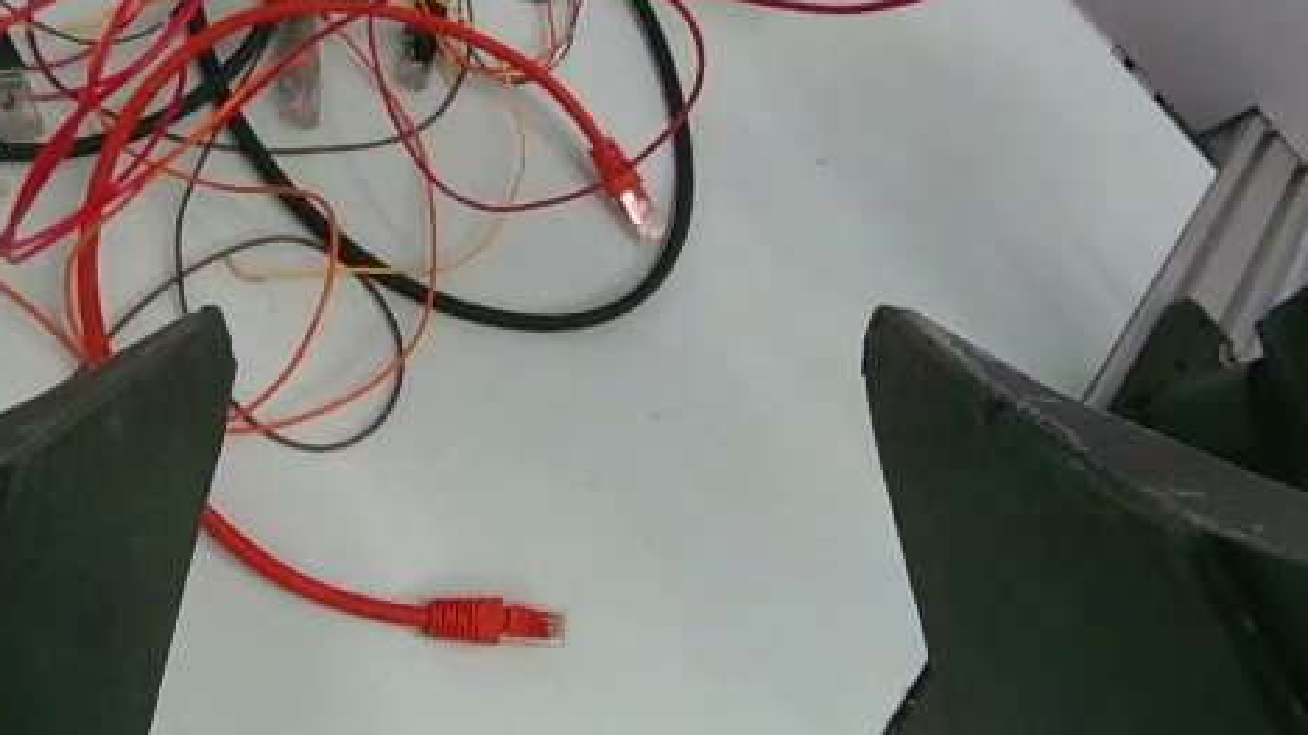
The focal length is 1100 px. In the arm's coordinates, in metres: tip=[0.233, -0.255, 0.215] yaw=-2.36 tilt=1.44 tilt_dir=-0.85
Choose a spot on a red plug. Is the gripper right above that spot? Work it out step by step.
Red plug: pixel (487, 621)
Spot straight below the gripper: (243, 613)
Gap right in the picture: about 0.071 m
Gap up in the picture: about 0.002 m
Picture right, in the arm's axes = (cos(yaw), sin(yaw)) = (cos(-2.36), sin(-2.36)) = (-0.710, -0.704)
Picture up, in the arm's axes = (-sin(yaw), cos(yaw)) = (0.704, -0.710)
Move = gap right * picture right + gap up * picture up = 0.071 * (-0.710, -0.704) + 0.002 * (0.704, -0.710) = (-0.049, -0.051) m
New position = tip + move = (0.233, -0.255) + (-0.049, -0.051) = (0.184, -0.306) m
Distance to move = sqrt((-0.049)^2 + (-0.051)^2) = 0.071 m
Lined up (within 0.02 m)? 0.071 >= 0.02, so no
